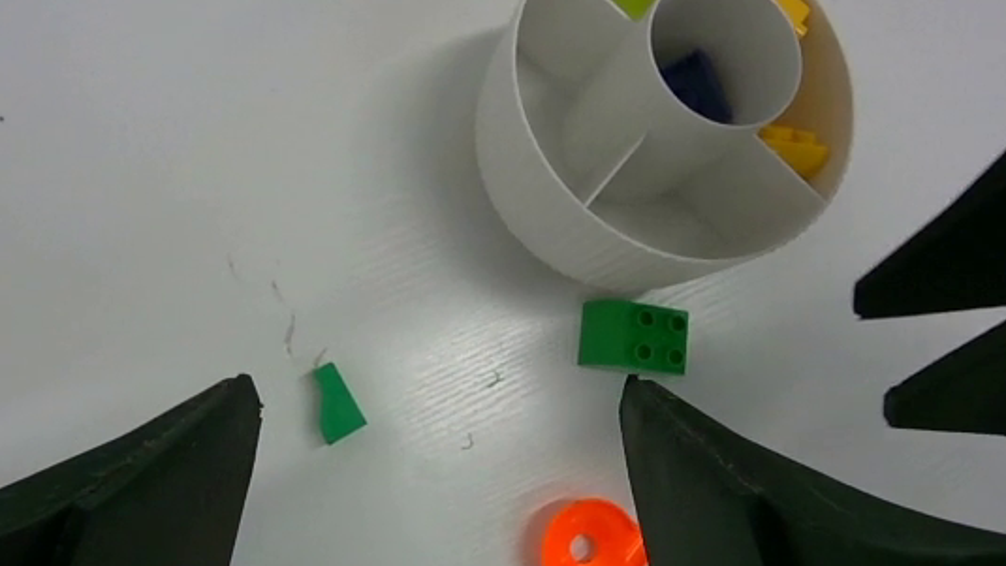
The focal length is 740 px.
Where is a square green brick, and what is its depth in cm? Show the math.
Location: (632, 337)
Edges: (582, 332), (687, 341)
Apparent size = √((687 - 582)² + (341 - 332)²) = 105 px
Real size ≈ 5.0 cm
Distance = focal length · real size / apparent size = 740 · 5.0 / 105 = 35.2 cm
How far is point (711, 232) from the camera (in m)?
0.360
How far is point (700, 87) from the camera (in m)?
0.315
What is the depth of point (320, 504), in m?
0.324
